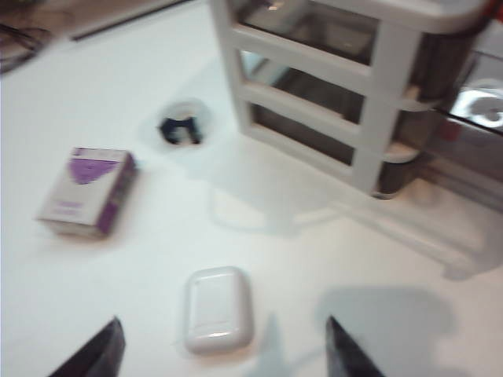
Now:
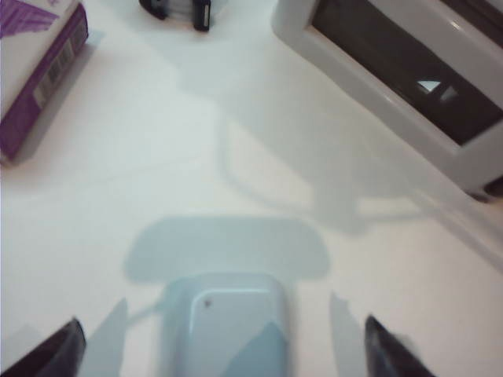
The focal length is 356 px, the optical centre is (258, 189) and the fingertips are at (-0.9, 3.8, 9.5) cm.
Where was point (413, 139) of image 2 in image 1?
[328, 170]
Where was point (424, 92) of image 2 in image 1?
[320, 141]
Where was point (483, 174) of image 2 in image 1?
[368, 181]
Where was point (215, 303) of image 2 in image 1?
[201, 283]
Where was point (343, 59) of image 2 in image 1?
[276, 135]
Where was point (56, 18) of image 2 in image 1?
[118, 163]
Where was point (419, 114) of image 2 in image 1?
[324, 155]
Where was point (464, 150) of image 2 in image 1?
[353, 168]
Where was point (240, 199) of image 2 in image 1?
[224, 231]
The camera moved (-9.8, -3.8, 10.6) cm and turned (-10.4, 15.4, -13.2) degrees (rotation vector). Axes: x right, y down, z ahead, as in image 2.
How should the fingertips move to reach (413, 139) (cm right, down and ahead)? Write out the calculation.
In image 1: (328, 170)
Lens distortion: small
With the camera's turn undone = (328, 170) rotated by (10.4, -15.4, 13.2) degrees = (242, 111)
Shift in x = 242 - 413 = -171 px
Pixels from centre = 242 - 258 = -16 px
Depth = (focal length * move right - pixels from centre * move ahead) / shift = (356 * (-9.8) - (-16) * 10.6) / (-171) = (-3488.8 - (-169.6)) / (-171) = -3319.2 / (-171) = 19.4 cm
Right of the camera = (x - centre x) * depth / focal length = (413 - 258) * 19.4 / 356 = 8.4 cm
Down from the camera = (y - centre y) * depth / focal length = (139 - 189) * 19.4 / 356 = -2.7 cm
From the fingertips = (right, down, depth) - fingertips = (8.4, -2.7, 19.4) - (-0.9, 3.8, 9.5) = (9.3, -6.5, 9.9) cm
Is that point where the fingertips would close? no
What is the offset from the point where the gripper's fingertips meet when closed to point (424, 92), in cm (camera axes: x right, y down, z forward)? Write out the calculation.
In image 1: (320, 141)
Lens distortion: small
With the camera's turn undone = (320, 141) rotated by (10.4, -15.4, 13.2) degrees = (242, 79)
Shift in x = 242 - 424 = -182 px
Pixels from centre = 242 - 258 = -16 px
Depth = (focal length * move right - pixels from centre * move ahead) / shift = (356 * (-9.8) - (-16) * 10.6) / (-182) = (-3488.8 - (-169.6)) / (-182) = -3319.2 / (-182) = 18.2 cm
Right of the camera = (x - centre x) * depth / focal length = (424 - 258) * 18.2 / 356 = 8.5 cm
Down from the camera = (y - centre y) * depth / focal length = (92 - 189) * 18.2 / 356 = -5.0 cm
From the fingertips = (right, down, depth) - fingertips = (8.5, -5.0, 18.2) - (-0.9, 3.8, 9.5) = (9.4, -8.8, 8.7) cm
Is that point where the fingertips would close? no
